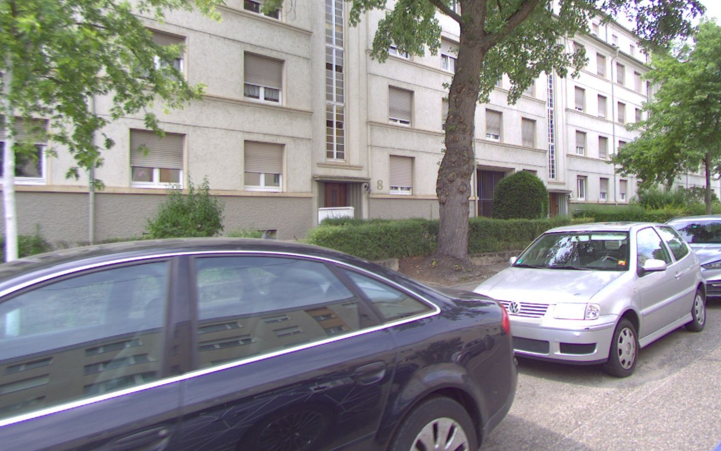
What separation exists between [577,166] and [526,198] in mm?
16976

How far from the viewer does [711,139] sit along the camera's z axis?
20.3 m

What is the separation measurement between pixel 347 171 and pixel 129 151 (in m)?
8.00

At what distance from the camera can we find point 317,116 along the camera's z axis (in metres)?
17.9

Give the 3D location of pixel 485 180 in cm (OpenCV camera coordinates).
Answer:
(760, -263, 2792)

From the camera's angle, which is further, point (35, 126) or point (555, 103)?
point (555, 103)

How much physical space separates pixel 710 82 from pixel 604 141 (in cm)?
1471

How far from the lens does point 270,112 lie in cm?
1650

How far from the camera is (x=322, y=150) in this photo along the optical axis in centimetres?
1819

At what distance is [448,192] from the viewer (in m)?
10.5

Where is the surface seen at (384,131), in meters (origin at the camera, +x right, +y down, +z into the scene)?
(1.05, -3.90, 19.93)

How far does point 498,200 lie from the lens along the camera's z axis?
57.4 feet

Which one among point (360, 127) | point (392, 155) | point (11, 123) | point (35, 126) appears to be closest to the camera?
point (11, 123)

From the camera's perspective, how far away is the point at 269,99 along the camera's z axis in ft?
56.2

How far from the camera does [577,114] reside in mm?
31074

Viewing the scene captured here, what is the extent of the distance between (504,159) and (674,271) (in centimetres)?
2134

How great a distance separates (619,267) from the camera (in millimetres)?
4750

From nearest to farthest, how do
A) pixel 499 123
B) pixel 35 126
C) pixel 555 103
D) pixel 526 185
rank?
1. pixel 35 126
2. pixel 526 185
3. pixel 499 123
4. pixel 555 103

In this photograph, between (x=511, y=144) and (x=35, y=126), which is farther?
(x=511, y=144)

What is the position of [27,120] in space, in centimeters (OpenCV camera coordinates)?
(-535, -164, 753)

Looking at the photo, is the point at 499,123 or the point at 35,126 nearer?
the point at 35,126

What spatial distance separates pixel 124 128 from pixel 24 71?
839cm

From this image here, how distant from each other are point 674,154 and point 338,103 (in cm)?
1747
